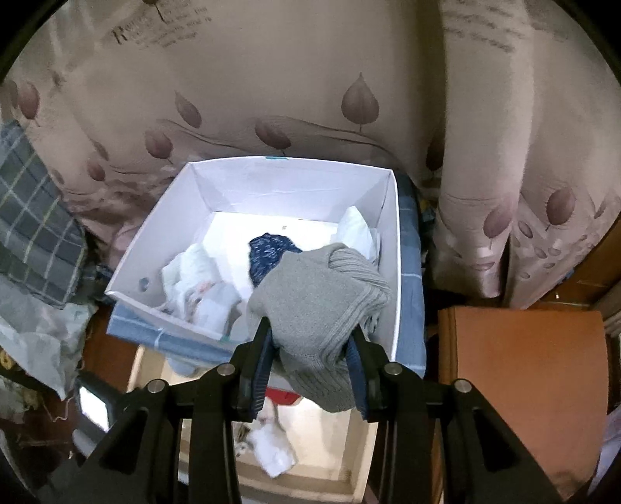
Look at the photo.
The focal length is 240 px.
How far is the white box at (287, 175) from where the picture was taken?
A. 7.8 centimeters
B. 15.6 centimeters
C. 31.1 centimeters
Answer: C
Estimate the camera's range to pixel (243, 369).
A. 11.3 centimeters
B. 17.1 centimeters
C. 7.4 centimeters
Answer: C
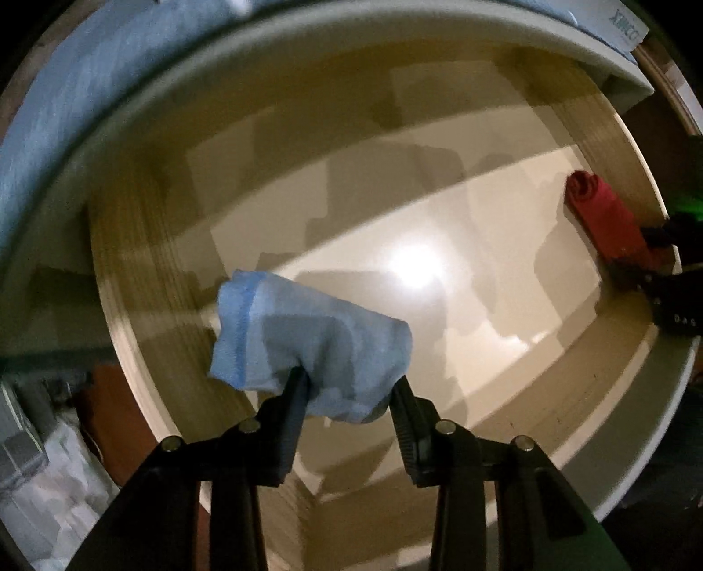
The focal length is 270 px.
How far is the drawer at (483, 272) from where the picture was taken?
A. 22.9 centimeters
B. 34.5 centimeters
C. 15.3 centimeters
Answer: C
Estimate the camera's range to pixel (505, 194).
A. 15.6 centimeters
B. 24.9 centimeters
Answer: A
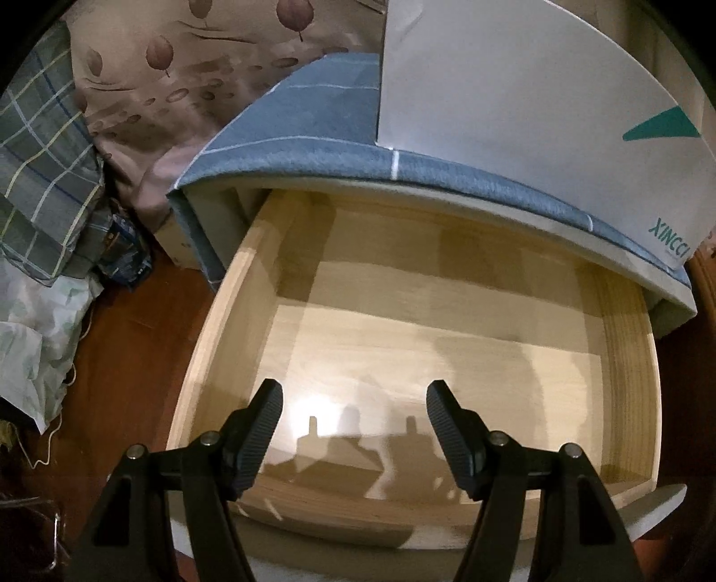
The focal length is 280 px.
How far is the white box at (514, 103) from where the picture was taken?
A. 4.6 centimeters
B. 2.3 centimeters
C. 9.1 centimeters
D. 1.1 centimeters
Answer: C
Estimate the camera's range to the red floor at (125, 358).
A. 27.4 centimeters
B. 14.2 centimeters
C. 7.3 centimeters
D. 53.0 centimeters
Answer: D
